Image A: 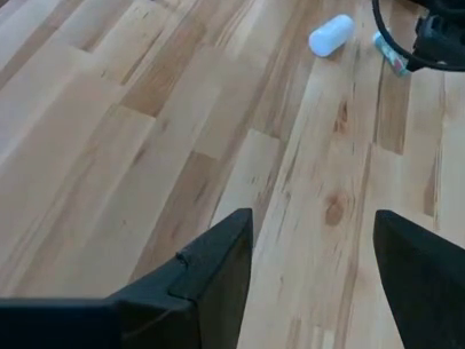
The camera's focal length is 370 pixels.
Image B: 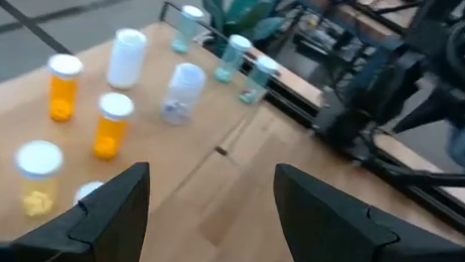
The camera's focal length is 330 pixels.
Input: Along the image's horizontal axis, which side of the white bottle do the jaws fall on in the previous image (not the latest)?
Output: left
